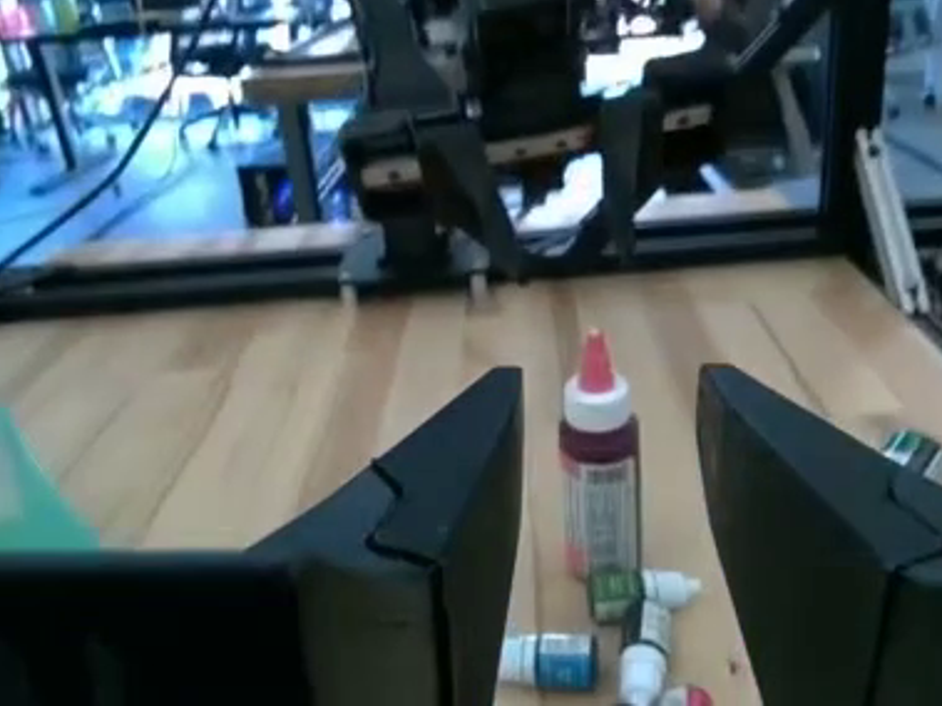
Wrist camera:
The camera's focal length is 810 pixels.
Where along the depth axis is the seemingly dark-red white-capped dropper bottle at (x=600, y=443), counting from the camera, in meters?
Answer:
0.329 m
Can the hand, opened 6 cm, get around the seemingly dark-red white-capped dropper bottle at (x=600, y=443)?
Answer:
Yes
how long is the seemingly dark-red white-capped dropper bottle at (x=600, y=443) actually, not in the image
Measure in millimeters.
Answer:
103 mm
